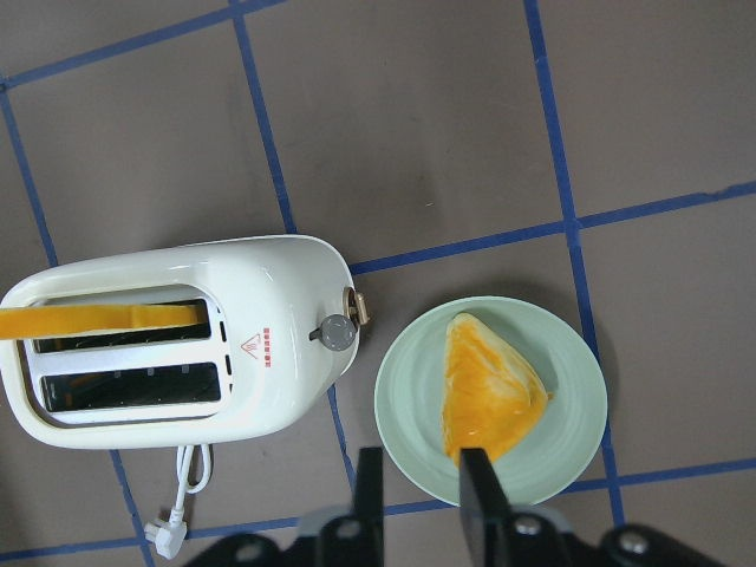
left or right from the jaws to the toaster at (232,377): left
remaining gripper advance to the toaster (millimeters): 192
